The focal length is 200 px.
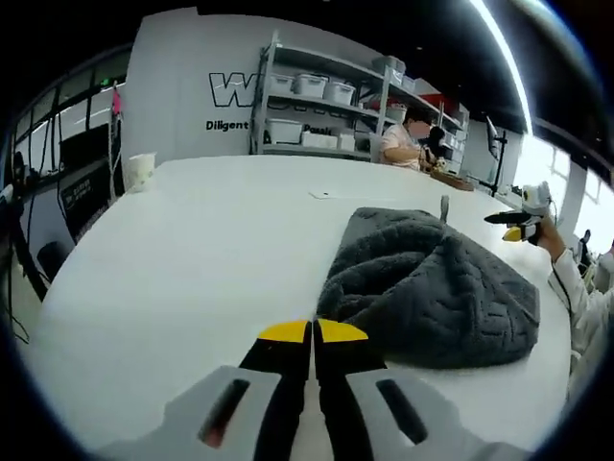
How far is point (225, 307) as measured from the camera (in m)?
0.145

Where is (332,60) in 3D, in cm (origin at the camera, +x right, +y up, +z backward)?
(24.6, 192.5, -169.8)

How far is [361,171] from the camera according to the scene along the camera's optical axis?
2.608 ft

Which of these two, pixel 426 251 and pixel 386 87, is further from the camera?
pixel 386 87

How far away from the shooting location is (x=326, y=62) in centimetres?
178.9

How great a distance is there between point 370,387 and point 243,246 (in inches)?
7.97

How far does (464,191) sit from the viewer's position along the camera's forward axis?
40.12 inches

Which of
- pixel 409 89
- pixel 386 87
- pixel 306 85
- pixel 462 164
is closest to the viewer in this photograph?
pixel 306 85

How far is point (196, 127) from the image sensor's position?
1.898m

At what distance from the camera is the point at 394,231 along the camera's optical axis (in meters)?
0.187

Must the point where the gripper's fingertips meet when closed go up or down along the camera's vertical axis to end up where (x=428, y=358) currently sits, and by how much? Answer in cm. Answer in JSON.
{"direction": "down", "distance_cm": 4.3}

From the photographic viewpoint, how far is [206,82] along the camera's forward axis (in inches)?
66.06

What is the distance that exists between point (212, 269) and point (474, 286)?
236 mm

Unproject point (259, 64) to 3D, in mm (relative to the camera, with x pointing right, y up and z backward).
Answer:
(-643, 2073, -1849)

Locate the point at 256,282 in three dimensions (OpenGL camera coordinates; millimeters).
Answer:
(-50, -48, -177)

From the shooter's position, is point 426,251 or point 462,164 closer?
point 426,251

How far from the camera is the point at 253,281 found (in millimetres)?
177

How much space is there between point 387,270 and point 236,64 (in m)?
2.761

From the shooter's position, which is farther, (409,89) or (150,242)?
(409,89)

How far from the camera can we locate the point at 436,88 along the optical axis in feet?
10.290

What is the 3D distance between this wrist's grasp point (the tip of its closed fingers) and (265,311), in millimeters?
44

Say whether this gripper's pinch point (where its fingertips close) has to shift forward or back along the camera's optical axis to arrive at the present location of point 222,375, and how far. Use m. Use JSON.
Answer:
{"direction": "back", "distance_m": 0.071}

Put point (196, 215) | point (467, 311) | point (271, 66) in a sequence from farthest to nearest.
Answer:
point (271, 66), point (196, 215), point (467, 311)

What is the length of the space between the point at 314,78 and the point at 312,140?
0.755 metres

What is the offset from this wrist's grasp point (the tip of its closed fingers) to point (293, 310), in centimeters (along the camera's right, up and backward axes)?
(-1.2, -1.4, -2.9)

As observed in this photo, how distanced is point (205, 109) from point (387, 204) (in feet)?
7.991

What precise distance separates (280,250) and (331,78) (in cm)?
302.3
